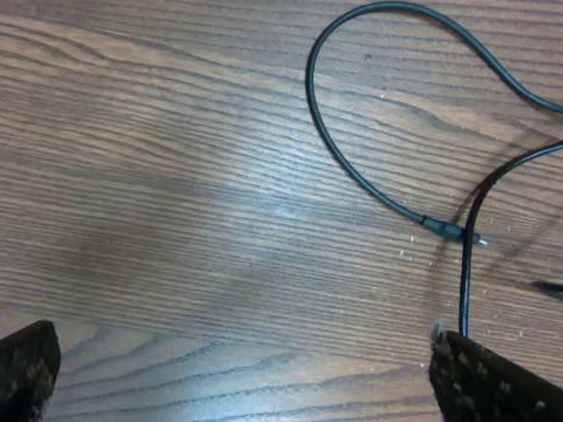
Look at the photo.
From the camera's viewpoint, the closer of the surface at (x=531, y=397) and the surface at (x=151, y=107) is the surface at (x=531, y=397).
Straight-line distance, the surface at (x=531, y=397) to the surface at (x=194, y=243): 0.175 m.
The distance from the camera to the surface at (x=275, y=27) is 0.218 m.
